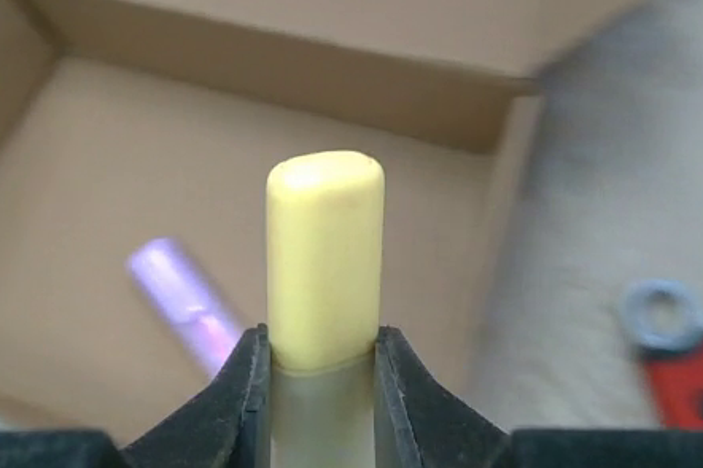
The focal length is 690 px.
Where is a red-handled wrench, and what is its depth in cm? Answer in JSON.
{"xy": [700, 397], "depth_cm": 27.5}
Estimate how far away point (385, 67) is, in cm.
30.1
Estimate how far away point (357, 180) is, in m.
0.118
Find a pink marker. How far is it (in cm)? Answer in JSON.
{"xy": [166, 274], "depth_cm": 31.0}
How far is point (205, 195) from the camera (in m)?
0.342
